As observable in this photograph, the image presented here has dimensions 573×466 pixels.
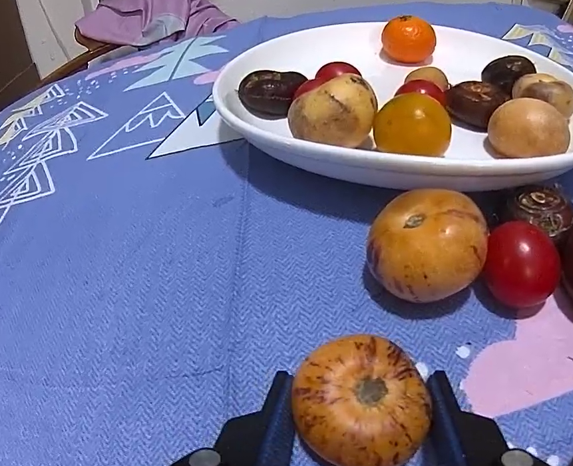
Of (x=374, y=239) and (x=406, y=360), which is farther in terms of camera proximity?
(x=374, y=239)

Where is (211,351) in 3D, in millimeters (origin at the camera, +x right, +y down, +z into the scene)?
(-29, 43, 147)

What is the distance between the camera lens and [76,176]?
0.267 meters

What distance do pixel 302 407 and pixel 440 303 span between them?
0.246 ft

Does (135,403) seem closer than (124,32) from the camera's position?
Yes

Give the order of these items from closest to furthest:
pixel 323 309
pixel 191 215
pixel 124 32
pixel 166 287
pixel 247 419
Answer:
pixel 247 419
pixel 323 309
pixel 166 287
pixel 191 215
pixel 124 32

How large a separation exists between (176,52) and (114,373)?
1.286 ft

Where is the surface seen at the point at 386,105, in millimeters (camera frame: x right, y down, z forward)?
(46, -62, 187)

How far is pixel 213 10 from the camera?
2.986 feet

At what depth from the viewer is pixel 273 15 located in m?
1.201

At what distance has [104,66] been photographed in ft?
1.520

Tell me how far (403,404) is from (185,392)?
8.0 cm

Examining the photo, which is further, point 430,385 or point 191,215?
point 191,215

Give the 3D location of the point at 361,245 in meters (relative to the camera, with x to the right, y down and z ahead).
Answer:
(0.032, 0.006, 0.177)

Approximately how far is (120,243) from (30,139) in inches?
9.58

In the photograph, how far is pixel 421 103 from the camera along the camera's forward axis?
181mm

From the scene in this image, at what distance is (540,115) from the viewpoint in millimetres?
177

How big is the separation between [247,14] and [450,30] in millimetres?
1066

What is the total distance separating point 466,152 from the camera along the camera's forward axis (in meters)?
0.208

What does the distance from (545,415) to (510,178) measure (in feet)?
0.322

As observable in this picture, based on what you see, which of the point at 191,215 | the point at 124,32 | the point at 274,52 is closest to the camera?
the point at 191,215

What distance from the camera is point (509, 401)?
0.114m

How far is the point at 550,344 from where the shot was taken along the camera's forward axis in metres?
0.126
